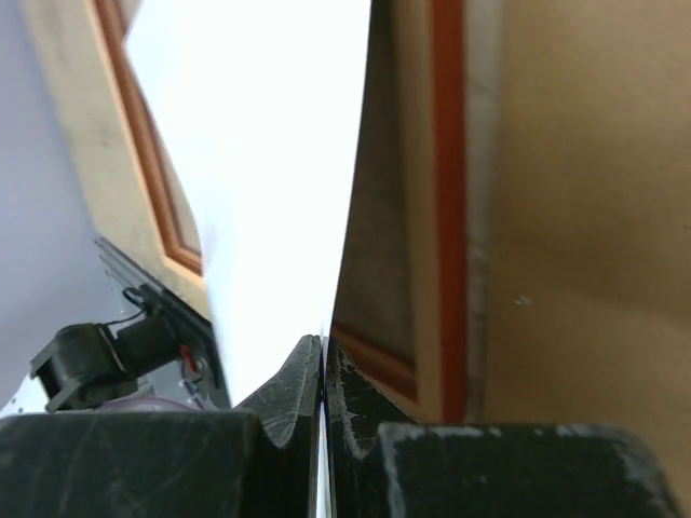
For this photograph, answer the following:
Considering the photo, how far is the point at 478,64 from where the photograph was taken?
159 millimetres

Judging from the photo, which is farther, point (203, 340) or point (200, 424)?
point (203, 340)

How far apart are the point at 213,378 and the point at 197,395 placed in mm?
113

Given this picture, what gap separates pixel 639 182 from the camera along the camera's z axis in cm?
13.4

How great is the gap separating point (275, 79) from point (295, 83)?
1.9cm

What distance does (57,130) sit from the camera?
26.52 inches

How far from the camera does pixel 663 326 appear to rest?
5.60 inches

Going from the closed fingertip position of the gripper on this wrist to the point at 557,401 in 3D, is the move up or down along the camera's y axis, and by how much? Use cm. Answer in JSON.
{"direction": "down", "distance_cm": 2.7}

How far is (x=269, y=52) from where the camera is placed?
0.768 feet

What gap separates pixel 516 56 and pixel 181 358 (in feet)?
1.738

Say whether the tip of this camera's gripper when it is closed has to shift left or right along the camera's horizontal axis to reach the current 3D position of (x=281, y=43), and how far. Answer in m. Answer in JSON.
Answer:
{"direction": "left", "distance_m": 0.024}

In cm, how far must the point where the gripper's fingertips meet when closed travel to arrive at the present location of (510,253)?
7.9

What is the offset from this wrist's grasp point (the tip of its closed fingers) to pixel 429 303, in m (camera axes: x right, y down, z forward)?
(0.043, -0.009, 0.055)

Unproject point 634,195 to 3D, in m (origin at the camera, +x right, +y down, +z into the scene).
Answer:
(0.082, -0.018, 0.136)

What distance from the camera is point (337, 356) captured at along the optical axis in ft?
0.388

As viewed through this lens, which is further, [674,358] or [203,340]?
[203,340]

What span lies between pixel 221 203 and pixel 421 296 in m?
0.186

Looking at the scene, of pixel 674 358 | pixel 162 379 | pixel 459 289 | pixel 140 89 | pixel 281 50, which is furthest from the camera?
pixel 162 379

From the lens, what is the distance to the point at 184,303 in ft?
1.726

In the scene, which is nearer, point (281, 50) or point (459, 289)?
point (459, 289)

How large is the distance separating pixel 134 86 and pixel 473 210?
0.327 m

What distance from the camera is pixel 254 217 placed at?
0.977 ft

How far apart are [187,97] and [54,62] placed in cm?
37.5

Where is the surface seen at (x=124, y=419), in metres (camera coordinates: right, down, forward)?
(-0.016, 0.012, 0.033)

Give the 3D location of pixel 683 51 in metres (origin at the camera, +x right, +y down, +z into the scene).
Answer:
(0.082, -0.051, 0.117)

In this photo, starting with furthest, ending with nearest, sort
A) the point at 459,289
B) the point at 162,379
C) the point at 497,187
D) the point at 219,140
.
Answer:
the point at 162,379, the point at 219,140, the point at 459,289, the point at 497,187

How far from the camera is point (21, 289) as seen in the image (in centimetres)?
69.8
